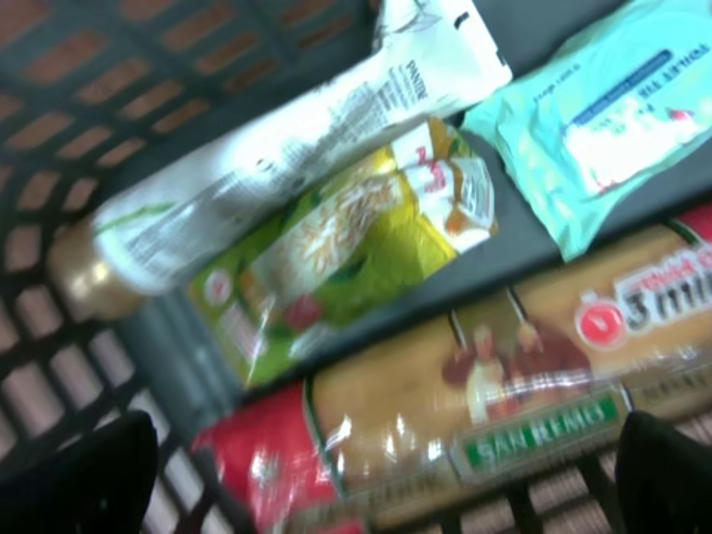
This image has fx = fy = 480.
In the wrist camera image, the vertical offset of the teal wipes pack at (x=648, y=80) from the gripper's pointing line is 5.5 cm up.
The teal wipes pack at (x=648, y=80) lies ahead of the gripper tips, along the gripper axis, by 13.3 cm.
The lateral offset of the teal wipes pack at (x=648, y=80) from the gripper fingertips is 10.8 cm to the right.
